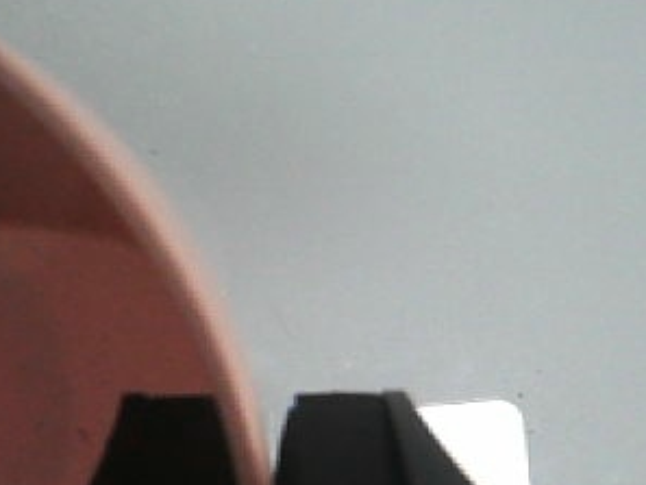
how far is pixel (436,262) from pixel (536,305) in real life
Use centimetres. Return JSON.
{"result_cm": 3}

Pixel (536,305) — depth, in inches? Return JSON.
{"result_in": 11}

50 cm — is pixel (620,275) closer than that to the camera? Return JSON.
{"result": true}

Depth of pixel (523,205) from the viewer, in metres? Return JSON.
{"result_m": 0.27}

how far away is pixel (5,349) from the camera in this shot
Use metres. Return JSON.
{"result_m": 0.17}

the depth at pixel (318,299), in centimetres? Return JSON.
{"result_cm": 27}

